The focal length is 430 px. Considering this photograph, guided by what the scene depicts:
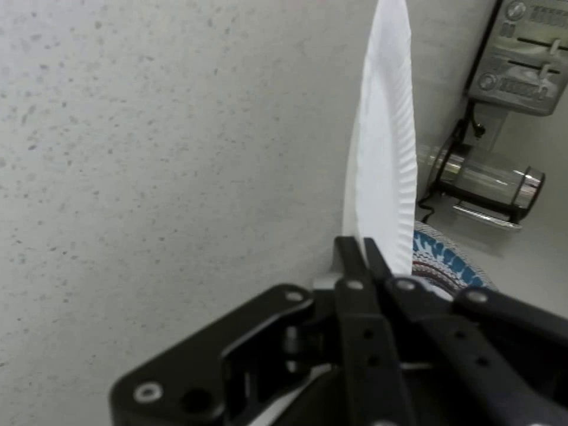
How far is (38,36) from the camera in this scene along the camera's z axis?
160 millimetres

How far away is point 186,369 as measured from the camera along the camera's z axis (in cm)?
9.0

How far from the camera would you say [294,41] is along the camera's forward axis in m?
0.326

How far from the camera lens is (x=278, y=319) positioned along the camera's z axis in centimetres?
10.9

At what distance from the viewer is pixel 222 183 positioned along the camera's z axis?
0.316 meters

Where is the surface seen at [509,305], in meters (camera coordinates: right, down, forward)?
(0.060, 0.025, 0.117)

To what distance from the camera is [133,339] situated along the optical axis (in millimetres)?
300

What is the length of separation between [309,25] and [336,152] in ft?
0.639

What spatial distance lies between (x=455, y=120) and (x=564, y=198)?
0.396 meters

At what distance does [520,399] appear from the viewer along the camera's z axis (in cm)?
7.5

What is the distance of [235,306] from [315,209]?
0.532 ft

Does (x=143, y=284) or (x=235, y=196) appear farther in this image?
(x=235, y=196)

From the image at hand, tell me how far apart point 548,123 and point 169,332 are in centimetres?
122.7

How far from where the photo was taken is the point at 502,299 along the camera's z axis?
0.119 m

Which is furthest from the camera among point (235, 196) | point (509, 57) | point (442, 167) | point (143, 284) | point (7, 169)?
point (442, 167)

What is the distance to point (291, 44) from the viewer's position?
1.065 ft

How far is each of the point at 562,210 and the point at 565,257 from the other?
7.27 inches

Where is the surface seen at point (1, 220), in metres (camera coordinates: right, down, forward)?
(-0.117, 0.003, 0.177)

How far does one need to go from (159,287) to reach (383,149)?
0.193 meters

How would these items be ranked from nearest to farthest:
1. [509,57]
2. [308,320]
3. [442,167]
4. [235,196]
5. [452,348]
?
1. [452,348]
2. [308,320]
3. [235,196]
4. [509,57]
5. [442,167]

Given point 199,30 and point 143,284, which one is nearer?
point 199,30

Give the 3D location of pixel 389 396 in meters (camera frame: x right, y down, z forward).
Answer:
(0.018, 0.032, 0.075)

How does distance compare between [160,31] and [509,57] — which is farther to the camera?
[509,57]
